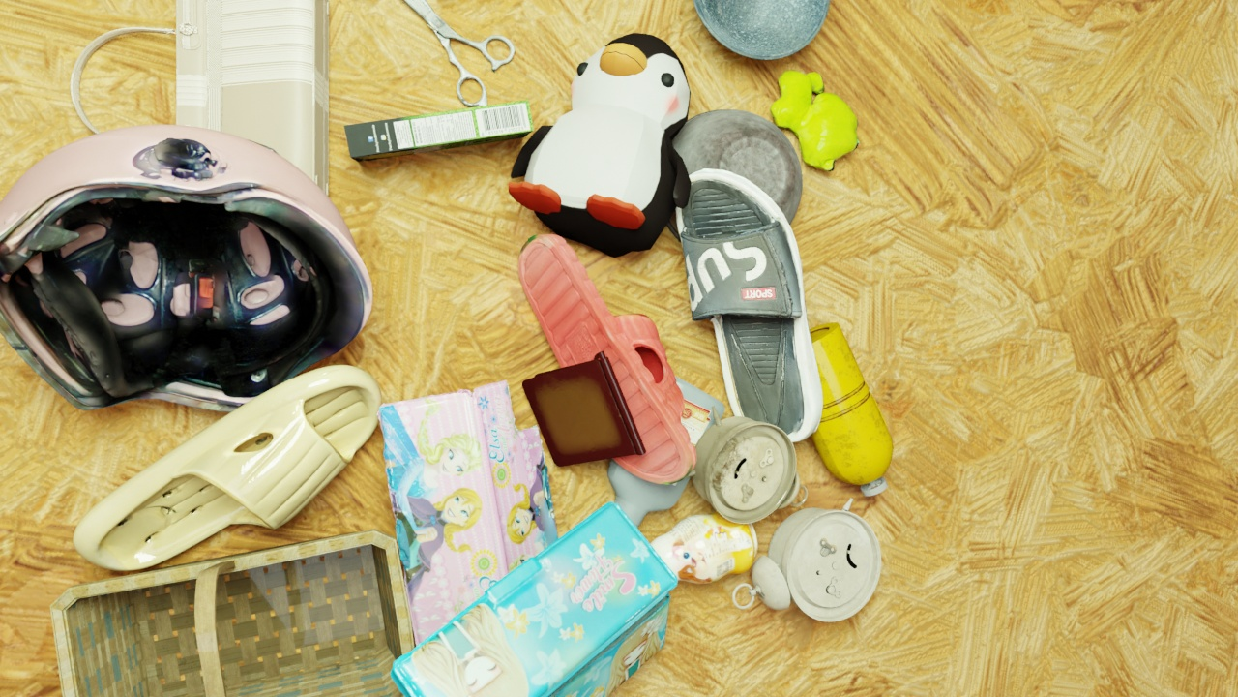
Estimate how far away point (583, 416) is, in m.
0.763
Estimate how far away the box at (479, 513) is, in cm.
75.5
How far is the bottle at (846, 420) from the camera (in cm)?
84.9
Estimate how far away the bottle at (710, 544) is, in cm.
81.9
